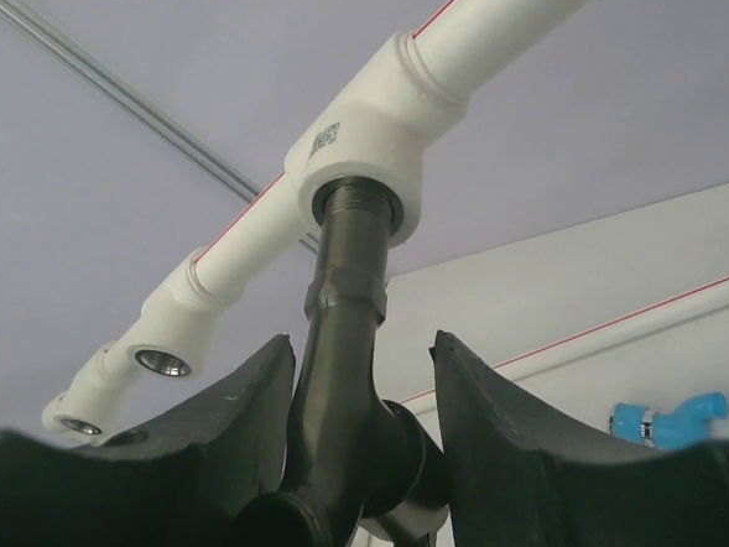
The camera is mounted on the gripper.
Is it the surface at (464, 412) or the surface at (525, 484) that's closer to the camera?

The surface at (525, 484) is nearer.

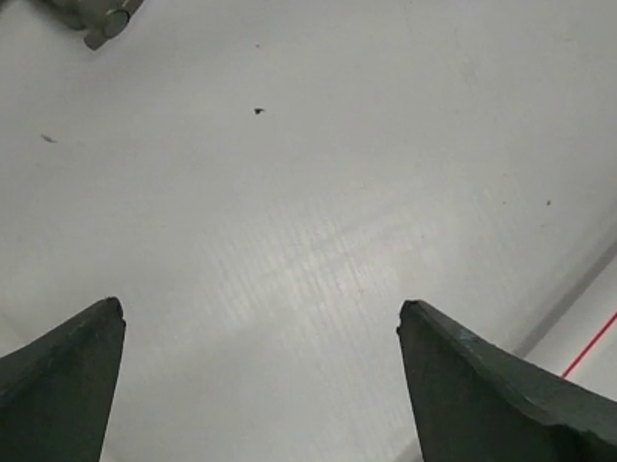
Is it the surface at (208, 417) or the surface at (477, 439) that's closer to the camera?

The surface at (477, 439) is nearer.

